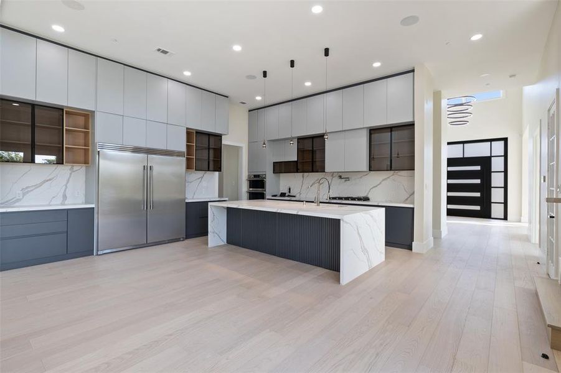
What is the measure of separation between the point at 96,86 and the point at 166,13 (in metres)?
1.99

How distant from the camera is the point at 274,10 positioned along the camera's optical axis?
3258 mm

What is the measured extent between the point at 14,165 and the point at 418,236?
21.6 feet

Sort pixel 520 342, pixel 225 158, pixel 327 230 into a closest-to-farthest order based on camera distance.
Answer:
1. pixel 520 342
2. pixel 327 230
3. pixel 225 158

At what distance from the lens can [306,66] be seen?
4.86 metres

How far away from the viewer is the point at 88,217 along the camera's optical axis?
436 centimetres

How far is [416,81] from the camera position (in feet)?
15.6

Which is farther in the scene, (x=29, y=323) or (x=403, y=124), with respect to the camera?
(x=403, y=124)

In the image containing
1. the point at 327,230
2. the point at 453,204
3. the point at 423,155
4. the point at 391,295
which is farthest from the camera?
the point at 453,204

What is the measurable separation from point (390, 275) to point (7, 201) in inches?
218

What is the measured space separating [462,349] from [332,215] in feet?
5.46

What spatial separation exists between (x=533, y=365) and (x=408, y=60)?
14.2 ft

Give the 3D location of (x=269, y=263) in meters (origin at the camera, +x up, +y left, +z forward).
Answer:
(-1.13, 0.16, 3.99)

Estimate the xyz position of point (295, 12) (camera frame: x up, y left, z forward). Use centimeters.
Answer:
(211, -18, 330)

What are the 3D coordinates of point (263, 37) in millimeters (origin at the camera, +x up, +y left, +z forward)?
(2124, 239, 3879)

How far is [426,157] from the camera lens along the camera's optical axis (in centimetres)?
494

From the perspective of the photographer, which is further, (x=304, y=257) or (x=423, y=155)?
(x=423, y=155)

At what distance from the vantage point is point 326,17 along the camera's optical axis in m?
3.39

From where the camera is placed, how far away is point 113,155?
459cm

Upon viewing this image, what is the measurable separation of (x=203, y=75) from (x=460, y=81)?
5.14 m

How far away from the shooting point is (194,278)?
3.38 m

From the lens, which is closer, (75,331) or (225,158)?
(75,331)

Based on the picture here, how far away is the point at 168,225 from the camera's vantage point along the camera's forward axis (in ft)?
17.4
